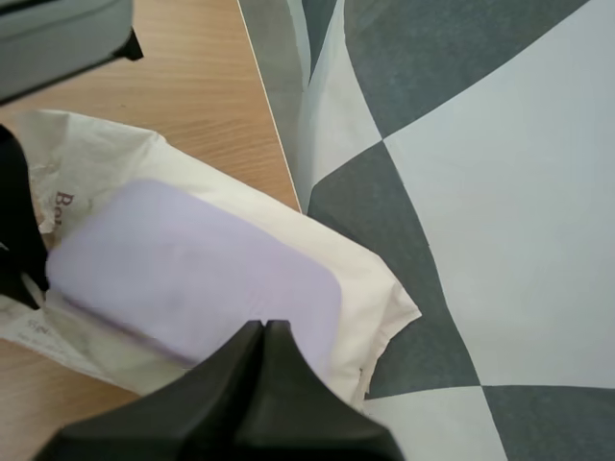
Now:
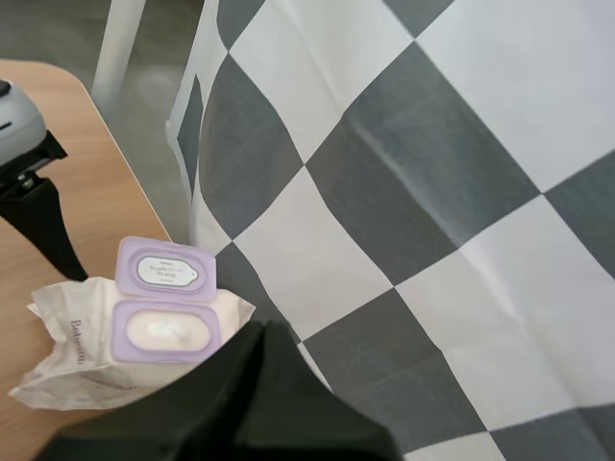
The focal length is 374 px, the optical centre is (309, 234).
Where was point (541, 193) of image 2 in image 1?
out of view
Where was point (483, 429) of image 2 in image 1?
out of view
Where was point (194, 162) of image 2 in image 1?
out of view
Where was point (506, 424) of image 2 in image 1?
out of view
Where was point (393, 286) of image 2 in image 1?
out of view
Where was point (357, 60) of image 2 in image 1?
out of view
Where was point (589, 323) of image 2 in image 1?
out of view
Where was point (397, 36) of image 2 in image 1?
out of view
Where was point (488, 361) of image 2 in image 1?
out of view
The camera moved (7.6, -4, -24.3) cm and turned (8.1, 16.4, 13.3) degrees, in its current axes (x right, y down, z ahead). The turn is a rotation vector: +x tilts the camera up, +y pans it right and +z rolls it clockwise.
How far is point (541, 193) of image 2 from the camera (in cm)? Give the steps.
In image 1: out of view, so can't triangulate
Depth by eye ≈ 26.0 cm
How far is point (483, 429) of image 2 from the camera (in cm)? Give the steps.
In image 1: out of view, so can't triangulate
Depth by eye ≈ 33.1 cm
